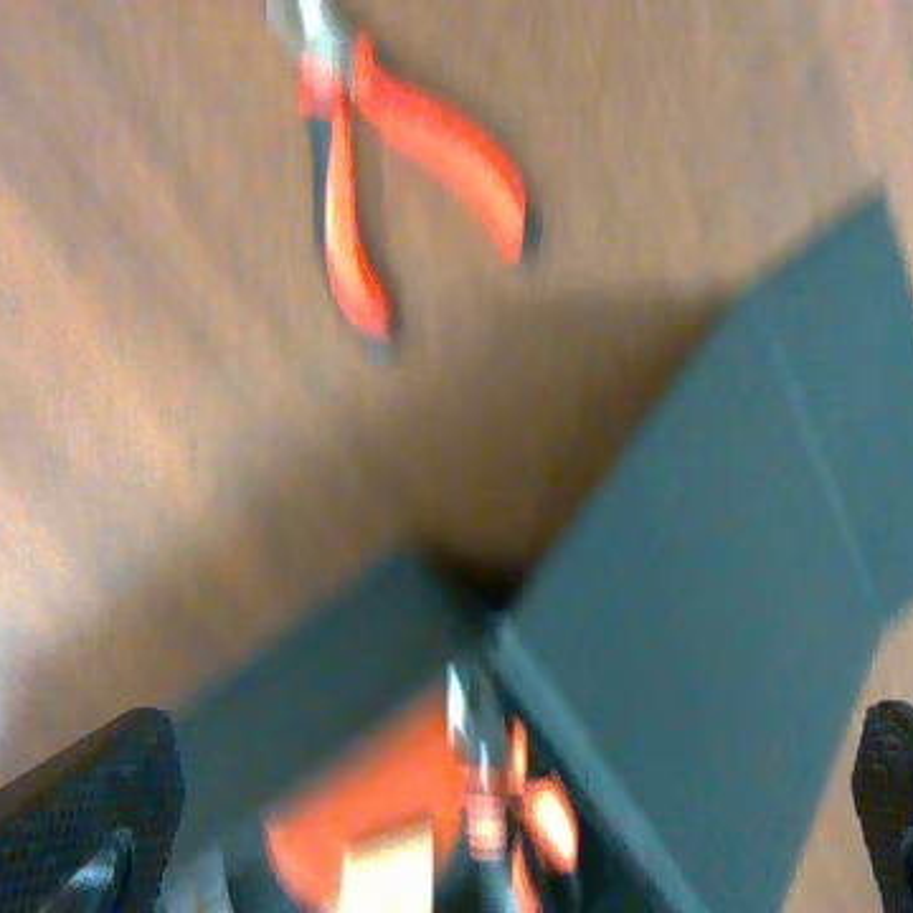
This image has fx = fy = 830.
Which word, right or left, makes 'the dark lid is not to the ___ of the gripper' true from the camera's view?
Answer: left
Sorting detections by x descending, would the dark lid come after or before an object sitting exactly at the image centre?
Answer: before
